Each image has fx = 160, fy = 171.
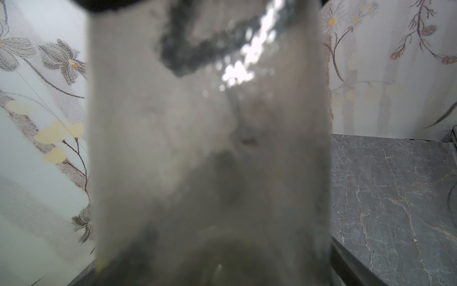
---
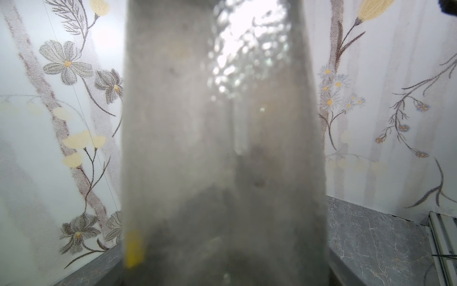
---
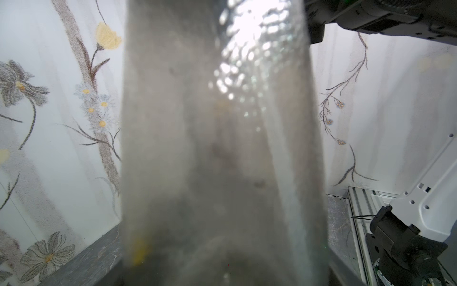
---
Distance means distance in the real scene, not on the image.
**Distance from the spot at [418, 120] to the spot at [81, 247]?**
Just about 43.2 inches.

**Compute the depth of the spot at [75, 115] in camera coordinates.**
18.7 inches from the camera.

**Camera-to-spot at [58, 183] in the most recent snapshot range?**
Its depth is about 17.7 inches.

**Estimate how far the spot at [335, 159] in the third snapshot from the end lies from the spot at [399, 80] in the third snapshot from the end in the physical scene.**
Around 10.6 inches, point to point.

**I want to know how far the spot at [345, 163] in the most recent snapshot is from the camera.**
I'd estimate 24.0 inches.

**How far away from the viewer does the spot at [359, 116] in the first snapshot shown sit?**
Its depth is about 21.1 inches.

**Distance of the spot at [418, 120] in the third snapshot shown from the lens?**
19.9 inches or so.

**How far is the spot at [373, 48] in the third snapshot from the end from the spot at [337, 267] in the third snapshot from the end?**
It comes to 23.4 inches.

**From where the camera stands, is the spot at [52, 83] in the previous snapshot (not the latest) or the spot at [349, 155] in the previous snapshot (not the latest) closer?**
That would be the spot at [52, 83] in the previous snapshot (not the latest).

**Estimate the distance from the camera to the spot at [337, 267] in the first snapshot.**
Its depth is about 2.4 inches.

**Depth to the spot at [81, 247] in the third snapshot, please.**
The camera is 18.5 inches from the spot at [81, 247] in the third snapshot.

